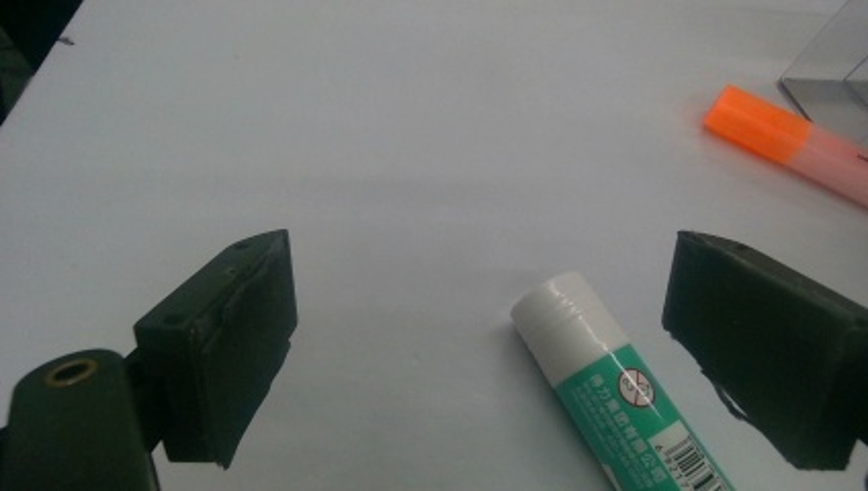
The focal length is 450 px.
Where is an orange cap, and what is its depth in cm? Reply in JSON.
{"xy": [746, 119], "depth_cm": 20.1}
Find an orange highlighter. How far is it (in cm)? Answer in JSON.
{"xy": [776, 134], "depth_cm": 19.8}
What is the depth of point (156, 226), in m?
0.156
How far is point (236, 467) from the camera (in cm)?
11.8
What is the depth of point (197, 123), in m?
0.185
